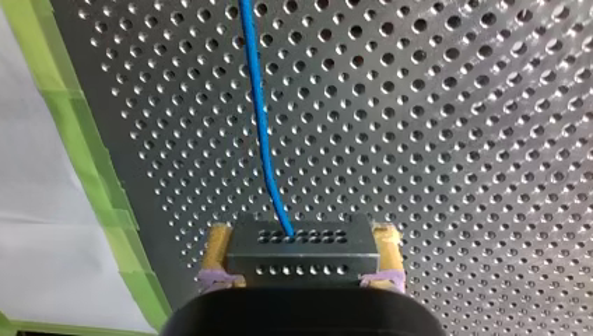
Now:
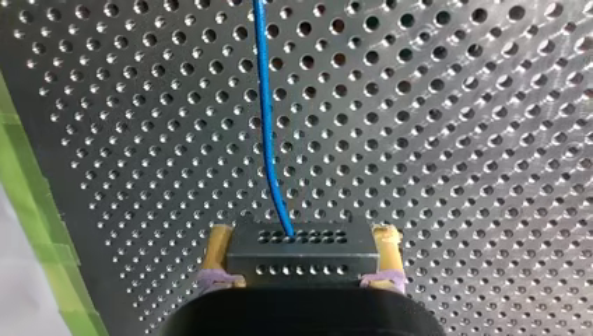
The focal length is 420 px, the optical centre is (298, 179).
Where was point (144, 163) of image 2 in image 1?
[198, 133]
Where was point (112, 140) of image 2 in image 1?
[168, 112]
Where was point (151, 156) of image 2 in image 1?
[205, 126]
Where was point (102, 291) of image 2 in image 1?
[159, 253]
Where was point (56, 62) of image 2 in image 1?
[117, 38]
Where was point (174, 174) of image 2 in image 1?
[225, 144]
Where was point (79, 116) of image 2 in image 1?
[137, 90]
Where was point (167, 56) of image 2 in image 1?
[220, 30]
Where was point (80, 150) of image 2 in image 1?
[139, 122]
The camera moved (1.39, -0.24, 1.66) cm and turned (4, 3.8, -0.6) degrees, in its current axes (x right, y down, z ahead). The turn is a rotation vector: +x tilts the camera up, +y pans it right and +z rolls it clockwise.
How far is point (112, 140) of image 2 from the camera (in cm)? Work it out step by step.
In image 1: (168, 112)
Lens distortion: small
Without the rotation = (168, 112) rotated by (-4, -3.8, 0.6) degrees = (139, 139)
Disparity in x = 139 − 112 = 27 px
Pixels from centre = 139 − 298 = -159 px
Depth = (focal length × move right − pixels from centre × move ahead) ÷ disparity = (420 × 1.39 − (-159) × 1.66) ÷ 27 = (583.8 − (-263.94)) ÷ 27 = 847.74 ÷ 27 = 31.4 cm
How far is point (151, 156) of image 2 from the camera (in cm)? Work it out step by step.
In image 1: (205, 126)
Lens distortion: small
Without the rotation = (205, 126) rotated by (-4, -3.8, 0.6) degrees = (176, 154)
Disparity in x = 176 − 151 = 25 px
Pixels from centre = 176 − 298 = -122 px
Depth = (focal length × move right − pixels from centre × move ahead) ÷ disparity = (420 × 1.39 − (-122) × 1.66) ÷ 25 = (583.8 − (-202.52)) ÷ 25 = 786.32 ÷ 25 = 31.5 cm
